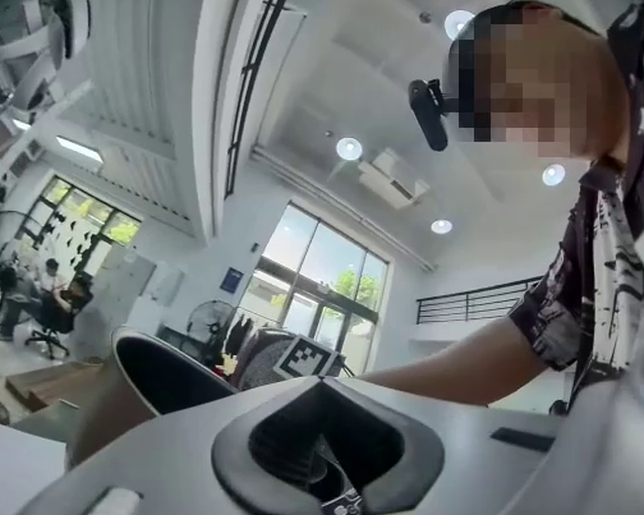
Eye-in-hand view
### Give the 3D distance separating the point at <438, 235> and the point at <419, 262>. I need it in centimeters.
approximately 126.0 centimeters

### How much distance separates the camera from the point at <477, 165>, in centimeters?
approximately 393.3 centimeters

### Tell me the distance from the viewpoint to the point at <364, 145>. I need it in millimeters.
approximately 4386 millimeters

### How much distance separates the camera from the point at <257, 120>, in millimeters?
approximately 3379 millimeters

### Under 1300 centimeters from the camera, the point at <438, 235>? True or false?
true

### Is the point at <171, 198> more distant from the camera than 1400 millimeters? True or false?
true

